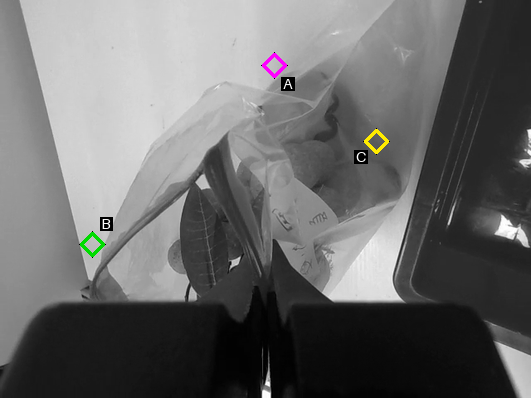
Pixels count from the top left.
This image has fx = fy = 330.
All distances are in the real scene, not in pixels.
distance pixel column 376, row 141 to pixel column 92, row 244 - 605mm
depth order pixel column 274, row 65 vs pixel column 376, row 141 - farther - pixel column 274, row 65
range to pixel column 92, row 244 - 653mm
